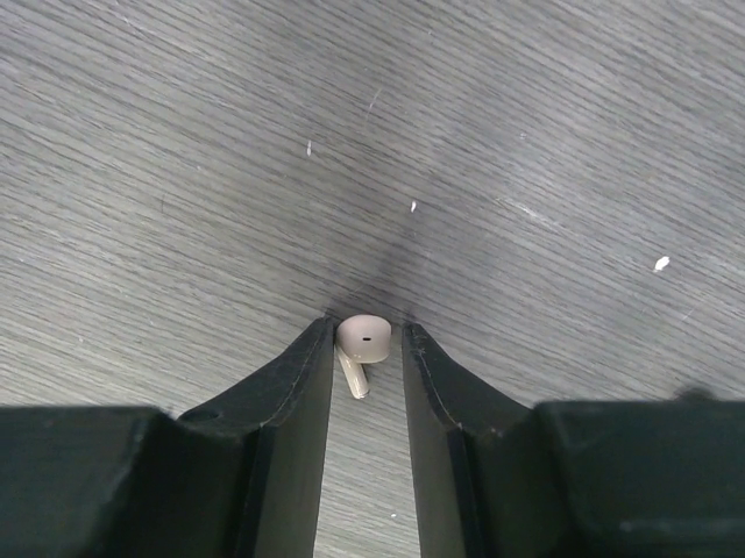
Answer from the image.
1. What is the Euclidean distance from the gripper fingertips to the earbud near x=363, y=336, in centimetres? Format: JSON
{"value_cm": 0.5}
